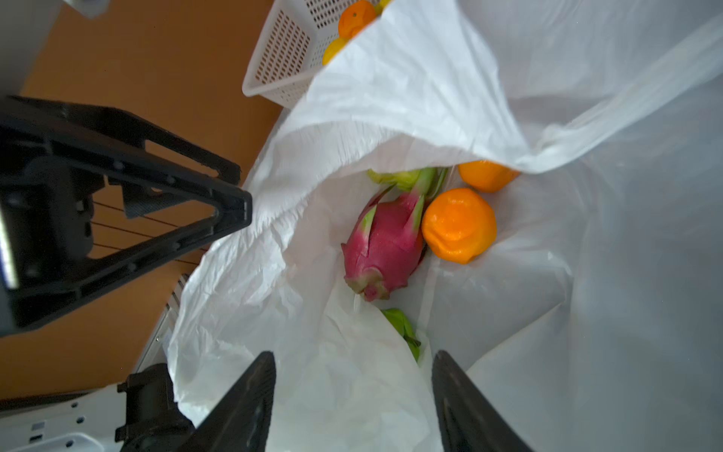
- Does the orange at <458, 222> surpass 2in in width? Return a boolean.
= True
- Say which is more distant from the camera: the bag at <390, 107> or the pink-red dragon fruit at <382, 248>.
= pink-red dragon fruit
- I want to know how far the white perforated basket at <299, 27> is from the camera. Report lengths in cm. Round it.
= 58
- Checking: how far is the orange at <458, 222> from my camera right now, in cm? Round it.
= 25
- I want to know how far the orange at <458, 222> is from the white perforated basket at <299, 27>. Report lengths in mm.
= 571
